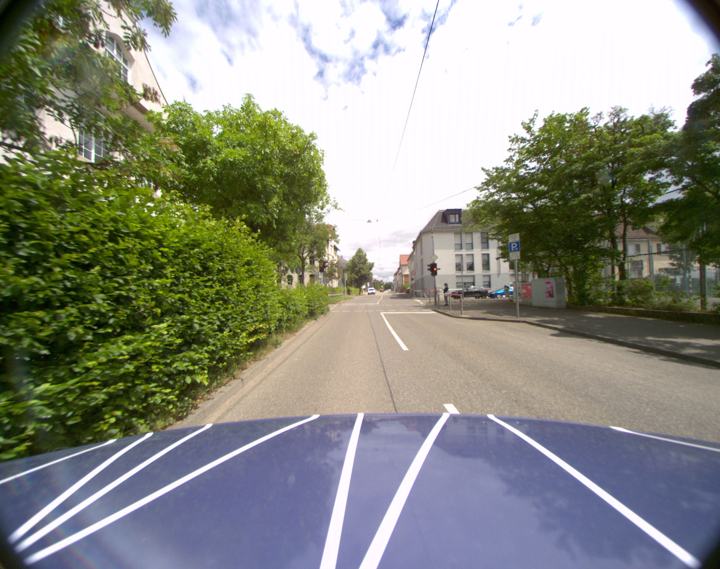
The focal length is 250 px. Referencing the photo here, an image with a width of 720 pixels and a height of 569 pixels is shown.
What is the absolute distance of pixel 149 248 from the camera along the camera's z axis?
2.31 m

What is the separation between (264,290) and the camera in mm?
5330

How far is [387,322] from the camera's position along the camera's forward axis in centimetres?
1135

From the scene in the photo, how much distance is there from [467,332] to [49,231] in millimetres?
9382

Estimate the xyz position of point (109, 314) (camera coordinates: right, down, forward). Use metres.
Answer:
(-2.03, 0.22, 2.04)

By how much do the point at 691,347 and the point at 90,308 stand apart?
34.5ft

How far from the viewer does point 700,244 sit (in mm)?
7693

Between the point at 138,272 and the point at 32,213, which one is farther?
the point at 138,272

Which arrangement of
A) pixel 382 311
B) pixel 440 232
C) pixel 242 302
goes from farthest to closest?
pixel 440 232, pixel 382 311, pixel 242 302

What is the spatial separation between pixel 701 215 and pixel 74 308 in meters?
13.3

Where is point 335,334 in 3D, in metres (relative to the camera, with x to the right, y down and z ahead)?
(-0.89, 1.65, 8.84)

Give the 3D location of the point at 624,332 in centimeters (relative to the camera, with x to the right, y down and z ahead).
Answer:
(796, 138, 765)

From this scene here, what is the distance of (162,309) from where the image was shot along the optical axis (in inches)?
97.9

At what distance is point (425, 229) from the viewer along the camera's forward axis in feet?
111

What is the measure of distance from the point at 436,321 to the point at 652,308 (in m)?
7.54

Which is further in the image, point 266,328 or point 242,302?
point 266,328

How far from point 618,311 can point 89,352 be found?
15.1 m

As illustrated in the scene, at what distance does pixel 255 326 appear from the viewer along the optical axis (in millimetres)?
4615

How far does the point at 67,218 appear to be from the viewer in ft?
5.88

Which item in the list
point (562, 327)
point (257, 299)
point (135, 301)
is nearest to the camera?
point (135, 301)

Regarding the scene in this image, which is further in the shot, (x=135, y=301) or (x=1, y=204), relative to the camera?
(x=135, y=301)

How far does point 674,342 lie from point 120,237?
10942 mm

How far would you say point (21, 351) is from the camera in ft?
4.61
